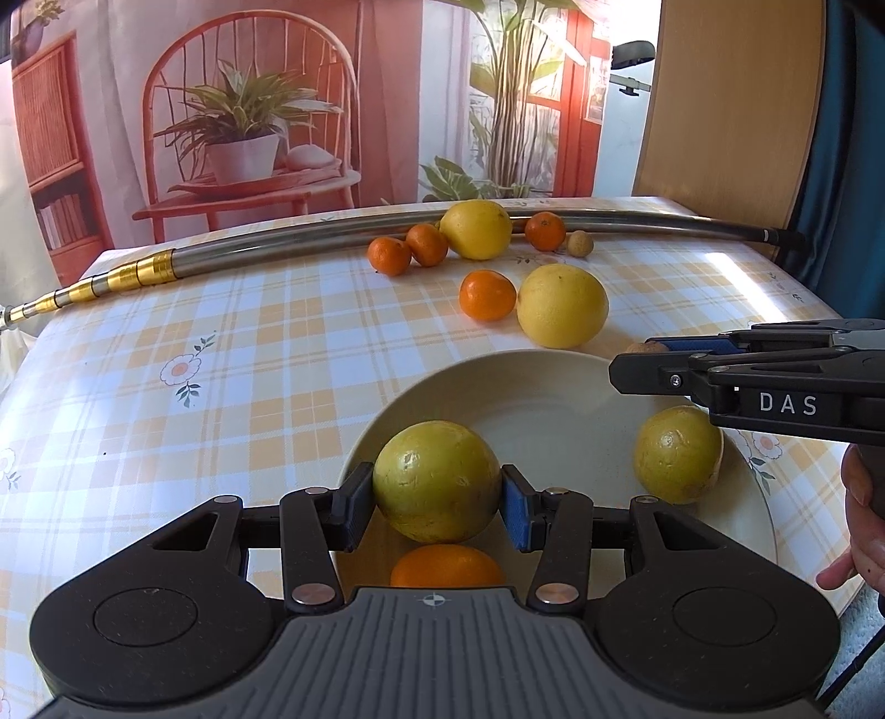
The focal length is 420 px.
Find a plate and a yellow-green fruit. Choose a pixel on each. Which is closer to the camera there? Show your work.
Plate: pixel (552, 387), depth ≈ 22.1 cm
Yellow-green fruit: pixel (436, 480), depth ≈ 12.5 cm
Depths: 12.5 < 22.1
Closer: yellow-green fruit
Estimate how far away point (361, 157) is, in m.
0.69
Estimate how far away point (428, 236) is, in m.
0.33
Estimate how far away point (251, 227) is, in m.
0.43
